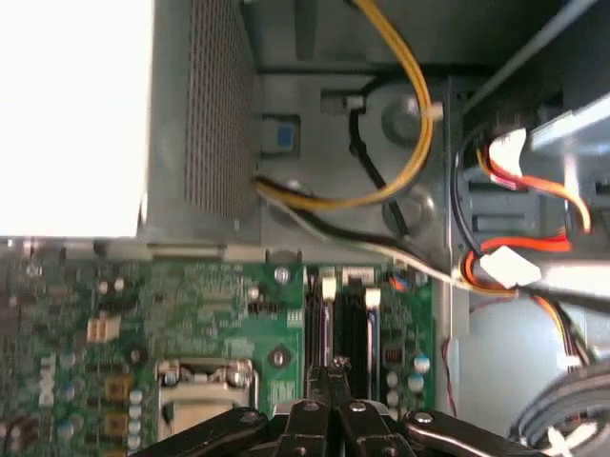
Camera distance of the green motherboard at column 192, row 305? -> 20.0 cm
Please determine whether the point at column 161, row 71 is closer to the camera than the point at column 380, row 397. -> Yes
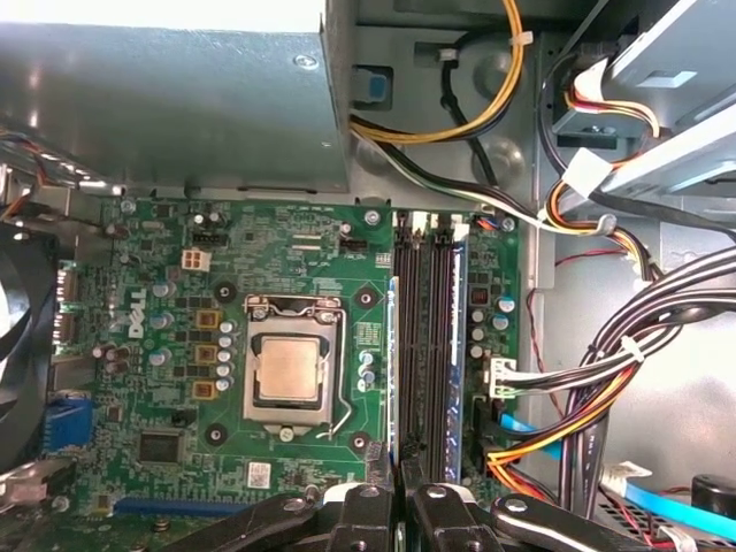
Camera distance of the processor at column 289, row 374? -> 23.6 cm
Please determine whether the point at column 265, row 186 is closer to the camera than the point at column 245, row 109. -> No
